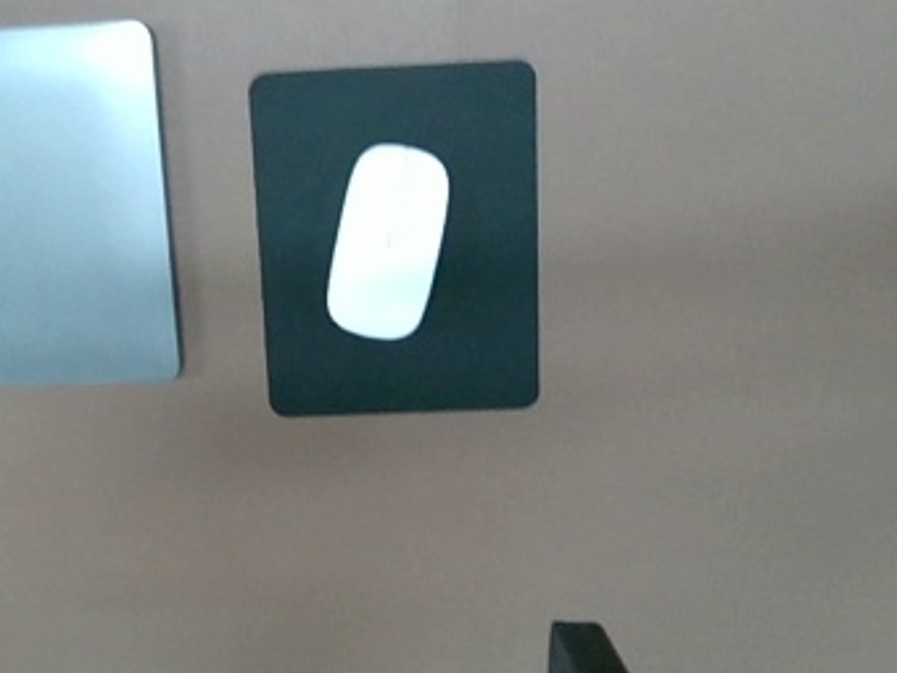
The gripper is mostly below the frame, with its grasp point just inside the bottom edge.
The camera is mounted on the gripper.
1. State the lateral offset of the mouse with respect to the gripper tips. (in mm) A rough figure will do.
53 millimetres to the right
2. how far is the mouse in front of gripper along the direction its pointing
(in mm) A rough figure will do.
roughly 440 millimetres
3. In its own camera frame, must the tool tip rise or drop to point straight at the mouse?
up
